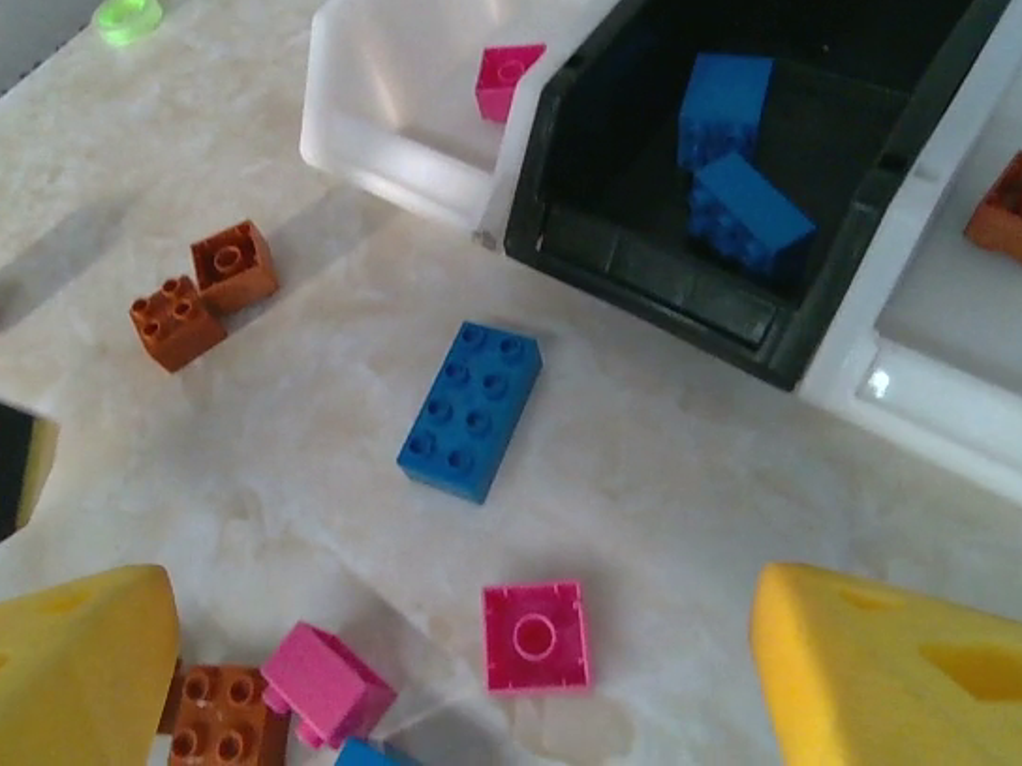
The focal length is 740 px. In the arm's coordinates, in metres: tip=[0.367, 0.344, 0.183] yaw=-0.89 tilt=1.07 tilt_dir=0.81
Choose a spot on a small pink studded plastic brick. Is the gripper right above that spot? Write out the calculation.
Small pink studded plastic brick: pixel (538, 652)
Spot straight below the gripper: (590, 734)
Gap right in the image: about -0.012 m
Gap up in the image: about 0.020 m
Image right, in the arm's axes = (cos(yaw), sin(yaw)) = (cos(-0.89), sin(-0.89)) = (0.629, -0.777)
Image up, in the arm's axes = (-sin(yaw), cos(yaw)) = (0.777, 0.629)
Move = gap right * image right + gap up * image up = -0.012 * (0.629, -0.777) + 0.020 * (0.777, 0.629) = (0.008, 0.022) m
Target = tip + move = (0.367, 0.344) + (0.008, 0.022) = (0.375, 0.366) m
Length of the move = sqrt(0.008^2 + 0.022^2) = 0.023 m
Lined up (within 0.02 m)? 0.023 >= 0.02, so no
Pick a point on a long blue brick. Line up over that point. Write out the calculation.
Long blue brick: pixel (457, 442)
Spot straight below the gripper: (590, 734)
Gap right in the image: about -0.037 m
Gap up in the image: about 0.093 m
Image right, in the arm's axes = (cos(yaw), sin(yaw)) = (cos(-0.89), sin(-0.89)) = (0.629, -0.777)
Image up, in the arm's axes = (-sin(yaw), cos(yaw)) = (0.777, 0.629)
Move = gap right * image right + gap up * image up = -0.037 * (0.629, -0.777) + 0.093 * (0.777, 0.629) = (0.049, 0.087) m
Target = tip + move = (0.367, 0.344) + (0.049, 0.087) = (0.416, 0.431) m
Length of the move = sqrt(0.049^2 + 0.087^2) = 0.100 m
Lined up before the move (within 0.02 m)? 0.100 >= 0.02, so no
